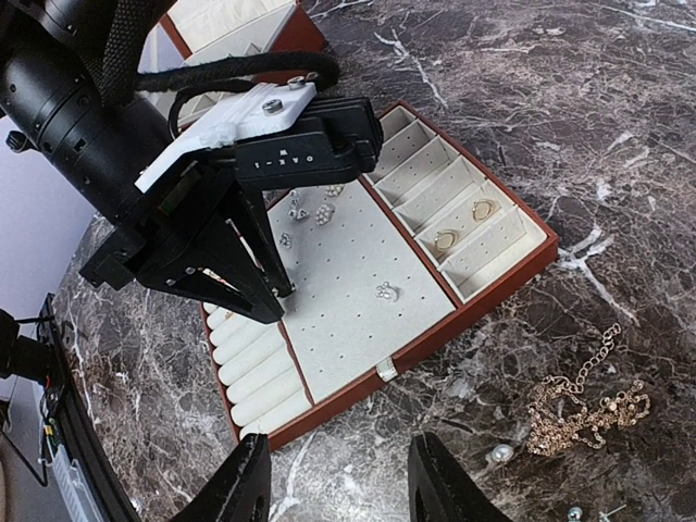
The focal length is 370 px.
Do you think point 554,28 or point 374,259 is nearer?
point 374,259

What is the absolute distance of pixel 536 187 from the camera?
19.6 cm

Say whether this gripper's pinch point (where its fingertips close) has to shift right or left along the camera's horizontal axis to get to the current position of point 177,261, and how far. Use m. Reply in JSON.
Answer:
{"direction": "left", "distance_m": 0.074}

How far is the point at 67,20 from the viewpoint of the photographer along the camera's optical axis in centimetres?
9.2

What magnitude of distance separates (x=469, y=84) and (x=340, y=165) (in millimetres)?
198

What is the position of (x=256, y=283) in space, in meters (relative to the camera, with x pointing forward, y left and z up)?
(0.187, 0.042, -0.011)

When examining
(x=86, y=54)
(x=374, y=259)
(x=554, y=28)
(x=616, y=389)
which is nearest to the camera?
(x=86, y=54)

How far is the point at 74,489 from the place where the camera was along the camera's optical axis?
0.304 meters

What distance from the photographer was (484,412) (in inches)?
6.45

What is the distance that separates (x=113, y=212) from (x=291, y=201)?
0.444 ft

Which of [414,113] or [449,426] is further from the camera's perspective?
[414,113]

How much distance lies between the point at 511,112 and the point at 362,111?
0.165 m

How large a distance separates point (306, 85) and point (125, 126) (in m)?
0.081

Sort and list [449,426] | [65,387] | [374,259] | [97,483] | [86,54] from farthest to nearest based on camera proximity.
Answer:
[65,387] > [97,483] > [374,259] > [449,426] > [86,54]

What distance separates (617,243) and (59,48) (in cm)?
28.7

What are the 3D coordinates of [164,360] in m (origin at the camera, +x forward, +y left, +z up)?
(0.304, 0.156, -0.089)

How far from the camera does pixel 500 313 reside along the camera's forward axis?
0.591 feet

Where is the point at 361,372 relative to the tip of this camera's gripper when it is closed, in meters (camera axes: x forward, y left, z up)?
(0.086, -0.012, -0.003)

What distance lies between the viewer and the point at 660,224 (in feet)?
0.484

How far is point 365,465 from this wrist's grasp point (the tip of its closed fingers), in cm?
10.7

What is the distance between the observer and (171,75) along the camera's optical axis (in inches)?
3.98

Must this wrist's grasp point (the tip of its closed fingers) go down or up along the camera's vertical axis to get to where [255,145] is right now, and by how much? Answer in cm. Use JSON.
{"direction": "up", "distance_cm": 9.2}

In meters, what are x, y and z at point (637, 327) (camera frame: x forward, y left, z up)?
(0.138, -0.146, -0.032)

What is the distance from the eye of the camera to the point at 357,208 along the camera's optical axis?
0.750ft

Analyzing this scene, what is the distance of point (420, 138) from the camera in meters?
0.242

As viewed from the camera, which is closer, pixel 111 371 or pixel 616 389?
pixel 616 389

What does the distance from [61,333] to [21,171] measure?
308 mm
